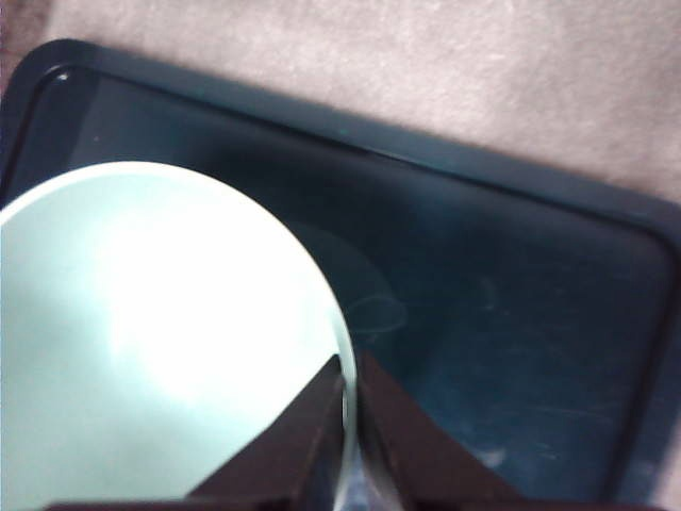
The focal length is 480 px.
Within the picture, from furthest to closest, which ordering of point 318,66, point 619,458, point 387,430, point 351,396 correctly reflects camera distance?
1. point 318,66
2. point 619,458
3. point 351,396
4. point 387,430

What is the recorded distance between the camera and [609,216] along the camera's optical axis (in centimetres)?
15.0

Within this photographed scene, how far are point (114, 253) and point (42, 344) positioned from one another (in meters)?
0.037

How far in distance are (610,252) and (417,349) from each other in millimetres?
68

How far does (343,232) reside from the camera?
168 mm

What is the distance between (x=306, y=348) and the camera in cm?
15.4

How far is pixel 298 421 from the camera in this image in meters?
0.087

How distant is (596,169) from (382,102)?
0.244ft

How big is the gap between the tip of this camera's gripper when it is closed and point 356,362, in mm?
4

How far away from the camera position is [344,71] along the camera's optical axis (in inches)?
6.82

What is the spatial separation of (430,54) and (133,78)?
0.363 ft

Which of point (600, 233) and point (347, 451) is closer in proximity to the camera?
point (347, 451)

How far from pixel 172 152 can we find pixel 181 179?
6.2cm

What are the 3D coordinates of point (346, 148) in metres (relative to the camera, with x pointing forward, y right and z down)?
(0.169, -0.001, -0.037)

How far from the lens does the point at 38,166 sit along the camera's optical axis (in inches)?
7.51

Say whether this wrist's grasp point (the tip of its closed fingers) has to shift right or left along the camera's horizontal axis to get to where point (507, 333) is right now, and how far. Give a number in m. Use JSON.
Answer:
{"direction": "right", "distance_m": 0.050}

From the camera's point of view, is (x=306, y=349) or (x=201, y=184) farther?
(x=306, y=349)

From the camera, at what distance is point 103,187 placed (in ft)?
0.435

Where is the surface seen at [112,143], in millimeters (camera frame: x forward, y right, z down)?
(186, -91, -43)

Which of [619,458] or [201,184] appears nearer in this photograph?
[201,184]

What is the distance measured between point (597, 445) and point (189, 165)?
16.7 cm

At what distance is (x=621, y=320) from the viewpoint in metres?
0.150

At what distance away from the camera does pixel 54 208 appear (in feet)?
0.444

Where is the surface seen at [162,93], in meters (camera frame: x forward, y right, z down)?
(0.183, -0.071, -0.061)

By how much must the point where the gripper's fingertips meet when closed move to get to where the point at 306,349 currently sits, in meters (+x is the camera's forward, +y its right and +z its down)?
(0.030, -0.014, 0.001)

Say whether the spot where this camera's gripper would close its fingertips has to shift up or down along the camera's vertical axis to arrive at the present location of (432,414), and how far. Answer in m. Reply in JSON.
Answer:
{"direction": "down", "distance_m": 0.023}

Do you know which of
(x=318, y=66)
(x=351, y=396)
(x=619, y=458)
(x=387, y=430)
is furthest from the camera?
(x=318, y=66)
